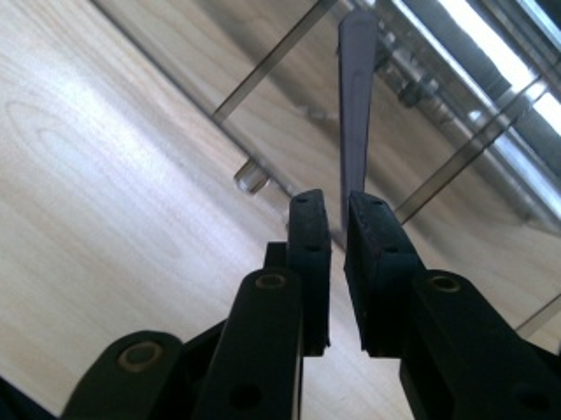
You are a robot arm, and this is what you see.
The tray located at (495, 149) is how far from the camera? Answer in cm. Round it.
21cm
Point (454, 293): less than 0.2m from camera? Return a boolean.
True
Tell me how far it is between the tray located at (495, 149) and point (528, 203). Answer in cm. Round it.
4cm
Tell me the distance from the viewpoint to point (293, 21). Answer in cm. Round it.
20cm
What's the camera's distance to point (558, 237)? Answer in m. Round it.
0.21m
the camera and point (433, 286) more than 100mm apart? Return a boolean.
False
